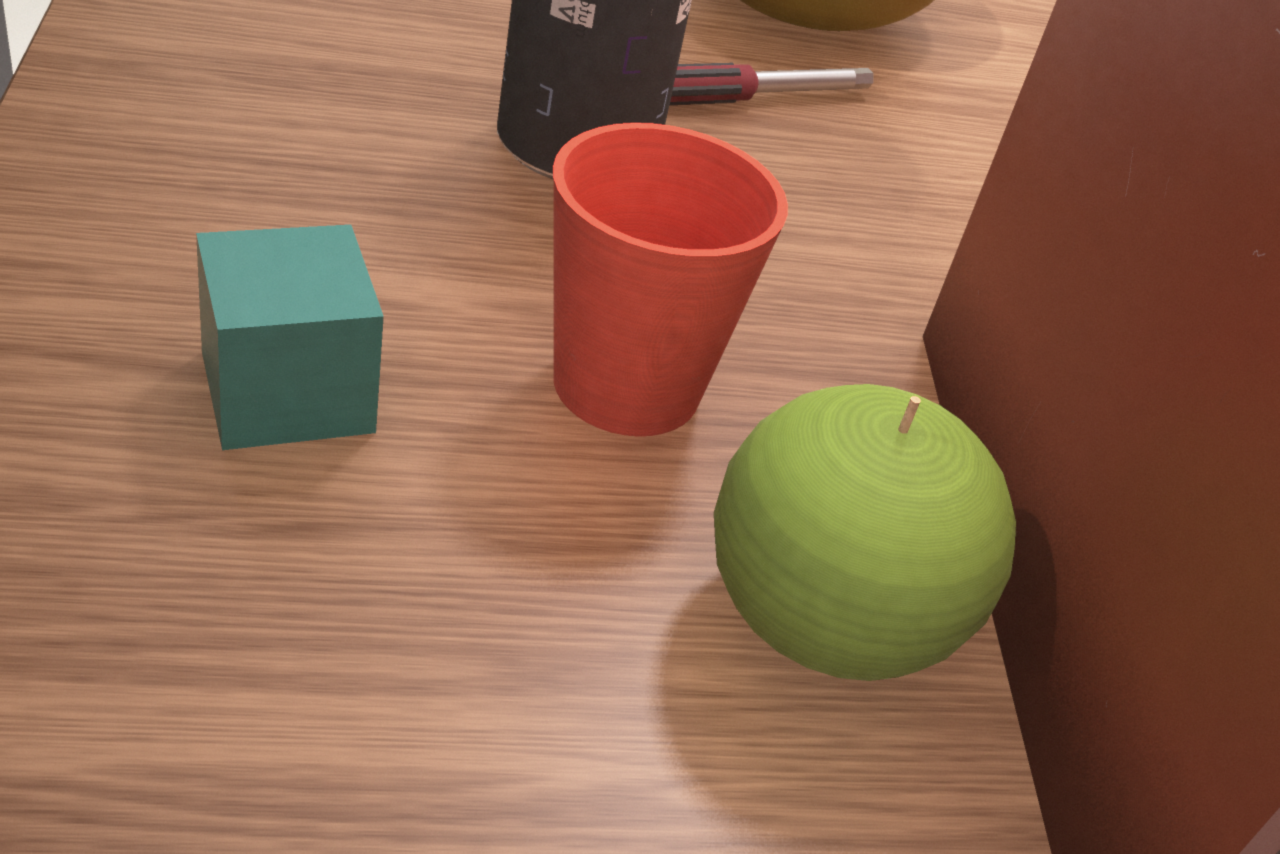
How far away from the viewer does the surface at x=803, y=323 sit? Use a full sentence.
The surface at x=803, y=323 sits 49.1 cm from the camera.
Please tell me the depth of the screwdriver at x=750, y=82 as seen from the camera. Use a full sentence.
The screwdriver at x=750, y=82 is at a depth of 59.5 cm.
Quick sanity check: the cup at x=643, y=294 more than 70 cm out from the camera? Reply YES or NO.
NO
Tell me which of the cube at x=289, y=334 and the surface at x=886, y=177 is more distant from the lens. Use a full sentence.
Measured from the camera, the farther of the cube at x=289, y=334 and the surface at x=886, y=177 is the surface at x=886, y=177.
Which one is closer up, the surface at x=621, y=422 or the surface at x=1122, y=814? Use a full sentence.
Between the surface at x=621, y=422 and the surface at x=1122, y=814, the one closer to the camera is the surface at x=1122, y=814.
